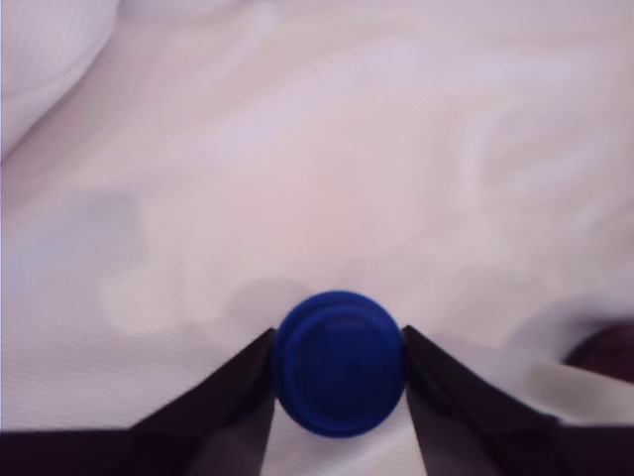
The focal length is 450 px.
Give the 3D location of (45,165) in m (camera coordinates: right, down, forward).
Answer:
(-0.104, -0.027, 0.170)

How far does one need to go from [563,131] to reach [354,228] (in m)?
0.109

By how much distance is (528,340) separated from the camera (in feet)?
0.626

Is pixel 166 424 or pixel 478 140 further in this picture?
pixel 478 140

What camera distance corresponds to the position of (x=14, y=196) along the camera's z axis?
0.167 meters

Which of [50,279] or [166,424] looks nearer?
[166,424]

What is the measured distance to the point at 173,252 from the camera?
6.92 inches

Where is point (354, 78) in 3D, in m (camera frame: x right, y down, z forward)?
(0.015, -0.068, 0.194)

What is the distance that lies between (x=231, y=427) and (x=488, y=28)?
0.202 meters

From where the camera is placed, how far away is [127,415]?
0.167 metres

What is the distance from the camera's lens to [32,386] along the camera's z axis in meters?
0.164

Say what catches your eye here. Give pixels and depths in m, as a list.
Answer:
- white cloth [327,169]: 0.189 m
- blue coffee capsule [338,361]: 0.109 m

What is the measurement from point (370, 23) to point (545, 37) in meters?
0.085

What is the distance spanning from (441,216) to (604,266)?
79 millimetres

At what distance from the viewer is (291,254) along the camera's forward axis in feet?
0.597

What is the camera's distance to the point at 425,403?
4.13 inches

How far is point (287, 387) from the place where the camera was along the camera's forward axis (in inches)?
4.22

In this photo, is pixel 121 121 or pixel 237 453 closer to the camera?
pixel 237 453
